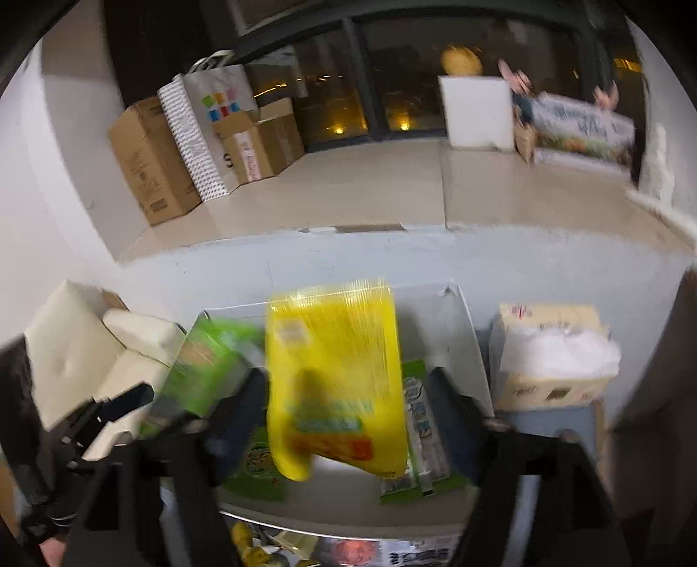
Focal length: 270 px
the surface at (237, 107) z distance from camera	62.6 centimetres
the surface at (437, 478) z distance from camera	19.6 centimetres
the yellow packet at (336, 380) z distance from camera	12.0 centimetres
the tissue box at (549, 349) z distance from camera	17.3 centimetres
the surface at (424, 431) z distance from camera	23.1 centimetres
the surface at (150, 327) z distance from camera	71.9 centimetres
